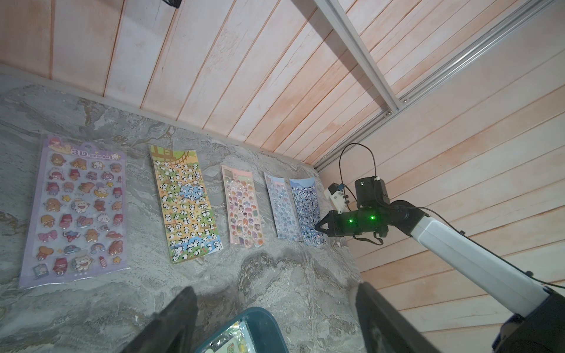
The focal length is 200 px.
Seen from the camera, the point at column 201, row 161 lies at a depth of 45.5 cm.
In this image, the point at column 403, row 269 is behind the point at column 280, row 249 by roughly 18.1 cm.
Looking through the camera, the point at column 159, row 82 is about 40.9 cm away.
